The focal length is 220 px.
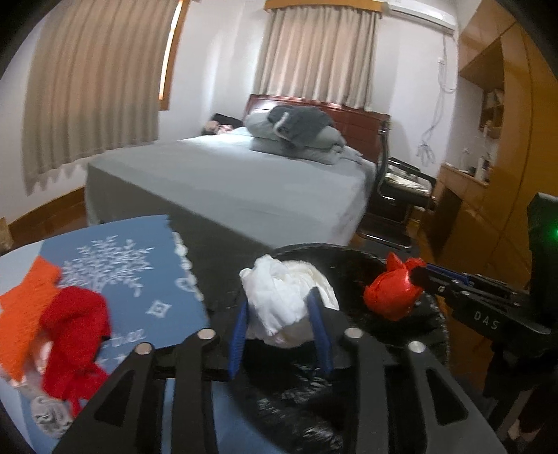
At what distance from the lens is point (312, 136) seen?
130.6 cm

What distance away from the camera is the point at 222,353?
0.07m

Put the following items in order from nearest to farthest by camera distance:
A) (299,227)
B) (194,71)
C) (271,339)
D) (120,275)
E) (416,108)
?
(271,339) < (120,275) < (299,227) < (416,108) < (194,71)

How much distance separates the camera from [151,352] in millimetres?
60

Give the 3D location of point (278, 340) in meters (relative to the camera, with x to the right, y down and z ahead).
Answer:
(0.000, 0.057, 0.110)

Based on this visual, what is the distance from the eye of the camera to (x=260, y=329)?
0.11 m

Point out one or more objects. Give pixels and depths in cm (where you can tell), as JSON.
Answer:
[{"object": "scrunched white plastic bag", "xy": [286, 293], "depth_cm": 11.3}, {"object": "crumpled red cloth", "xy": [75, 332]}]

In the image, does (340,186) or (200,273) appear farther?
(340,186)

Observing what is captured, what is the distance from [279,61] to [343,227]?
2384 mm

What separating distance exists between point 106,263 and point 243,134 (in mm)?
2190

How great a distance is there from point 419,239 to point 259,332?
210.2cm

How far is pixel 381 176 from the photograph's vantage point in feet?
4.55

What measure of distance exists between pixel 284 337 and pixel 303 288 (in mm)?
30

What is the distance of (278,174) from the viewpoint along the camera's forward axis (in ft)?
3.18

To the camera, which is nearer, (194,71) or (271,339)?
(271,339)

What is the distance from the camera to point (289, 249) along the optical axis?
356mm

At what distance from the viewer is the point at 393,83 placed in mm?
1608

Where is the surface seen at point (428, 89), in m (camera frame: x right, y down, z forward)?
(1.600, -1.590, 1.443)
